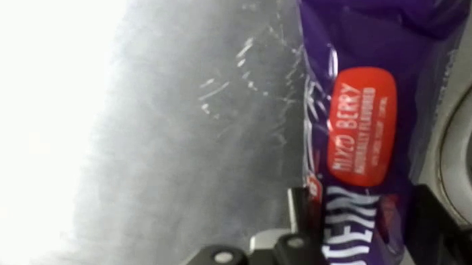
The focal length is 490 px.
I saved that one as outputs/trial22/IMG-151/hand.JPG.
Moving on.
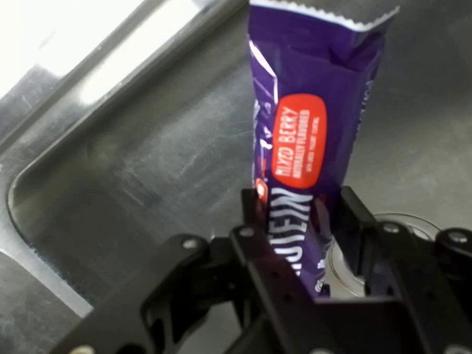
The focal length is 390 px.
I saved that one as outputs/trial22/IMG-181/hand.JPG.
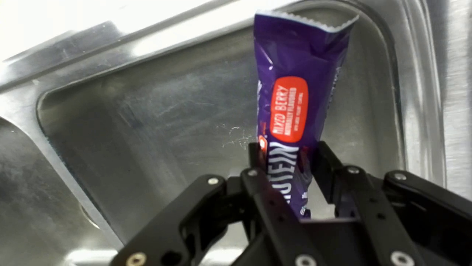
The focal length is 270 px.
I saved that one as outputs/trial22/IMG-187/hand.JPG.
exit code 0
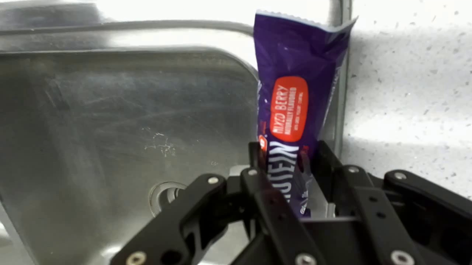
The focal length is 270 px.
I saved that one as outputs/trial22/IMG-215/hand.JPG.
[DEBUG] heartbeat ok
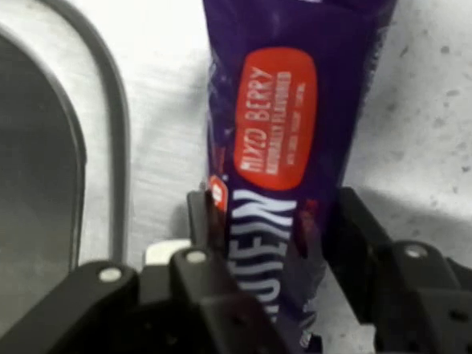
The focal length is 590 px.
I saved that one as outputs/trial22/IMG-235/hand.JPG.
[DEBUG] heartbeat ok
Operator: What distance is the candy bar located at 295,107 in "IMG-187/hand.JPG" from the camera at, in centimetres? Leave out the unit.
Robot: 13.5
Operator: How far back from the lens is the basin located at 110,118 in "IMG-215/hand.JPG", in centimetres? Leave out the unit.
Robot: 39.5
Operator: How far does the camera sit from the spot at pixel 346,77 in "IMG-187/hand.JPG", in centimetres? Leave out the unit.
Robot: 29.5
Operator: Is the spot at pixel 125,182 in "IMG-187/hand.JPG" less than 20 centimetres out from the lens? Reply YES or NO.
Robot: NO
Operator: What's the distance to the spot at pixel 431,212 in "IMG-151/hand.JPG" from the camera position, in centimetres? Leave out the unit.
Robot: 14.2
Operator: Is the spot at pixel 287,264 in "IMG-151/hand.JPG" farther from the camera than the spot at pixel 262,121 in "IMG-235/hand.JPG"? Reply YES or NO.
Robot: NO
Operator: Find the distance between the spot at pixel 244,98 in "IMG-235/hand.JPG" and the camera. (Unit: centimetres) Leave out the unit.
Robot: 13.9
